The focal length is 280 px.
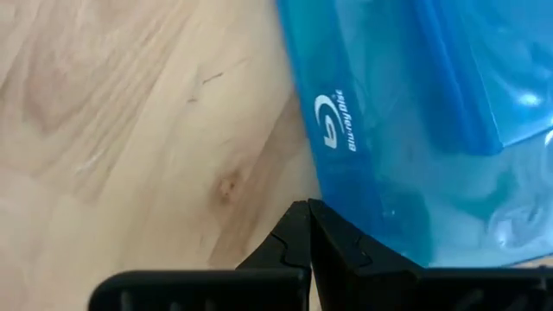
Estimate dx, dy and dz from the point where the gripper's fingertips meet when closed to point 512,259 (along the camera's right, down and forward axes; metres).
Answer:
(0.083, 0.021, 0.001)

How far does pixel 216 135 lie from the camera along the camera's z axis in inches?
4.03

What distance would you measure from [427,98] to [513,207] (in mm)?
55

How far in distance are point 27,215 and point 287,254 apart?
97mm

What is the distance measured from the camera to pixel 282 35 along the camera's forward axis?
0.335 ft

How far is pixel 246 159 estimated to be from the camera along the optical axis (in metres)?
0.104

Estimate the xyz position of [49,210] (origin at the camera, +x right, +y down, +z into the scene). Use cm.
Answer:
(-8.2, 1.8, 9.8)

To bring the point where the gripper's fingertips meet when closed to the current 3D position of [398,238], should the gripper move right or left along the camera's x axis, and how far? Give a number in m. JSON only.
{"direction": "right", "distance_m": 0.034}

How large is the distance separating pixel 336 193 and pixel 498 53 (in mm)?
72

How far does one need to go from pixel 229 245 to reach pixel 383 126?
70 mm

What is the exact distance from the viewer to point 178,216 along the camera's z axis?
0.101 m

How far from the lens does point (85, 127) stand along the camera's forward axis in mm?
98

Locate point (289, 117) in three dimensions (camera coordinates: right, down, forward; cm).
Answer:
(0.4, -1.5, 10.4)

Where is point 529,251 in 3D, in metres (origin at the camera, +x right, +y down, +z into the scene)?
(0.100, 0.037, 0.110)

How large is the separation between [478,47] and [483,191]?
0.050 metres

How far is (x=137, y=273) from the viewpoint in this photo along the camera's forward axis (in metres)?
0.036

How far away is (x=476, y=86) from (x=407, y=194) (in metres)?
0.042

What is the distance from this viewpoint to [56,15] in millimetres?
95

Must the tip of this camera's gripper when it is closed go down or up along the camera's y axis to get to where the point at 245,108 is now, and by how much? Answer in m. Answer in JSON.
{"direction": "up", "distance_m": 0.037}

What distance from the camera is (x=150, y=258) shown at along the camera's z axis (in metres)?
0.101

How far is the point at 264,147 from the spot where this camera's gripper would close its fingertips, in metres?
0.028

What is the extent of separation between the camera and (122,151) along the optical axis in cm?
10.0
